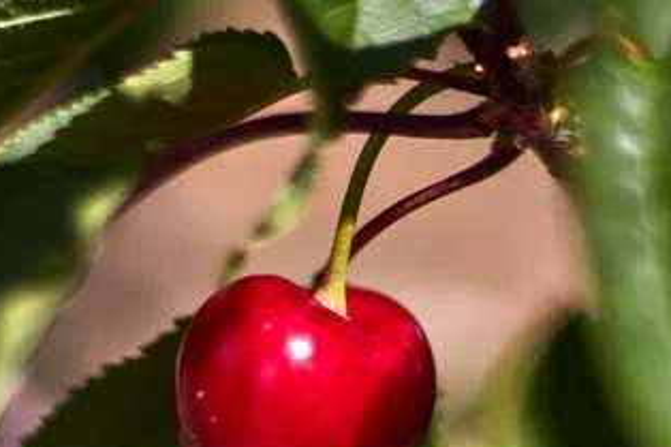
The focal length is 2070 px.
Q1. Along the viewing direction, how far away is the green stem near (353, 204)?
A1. Approx. 18.0 cm

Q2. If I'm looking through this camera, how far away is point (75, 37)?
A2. Approx. 17.9 cm

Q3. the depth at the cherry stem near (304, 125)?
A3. Approx. 19.0 cm

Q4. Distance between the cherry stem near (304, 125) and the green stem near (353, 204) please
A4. Approx. 1.4 cm

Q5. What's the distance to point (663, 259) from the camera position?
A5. Approx. 14.2 cm

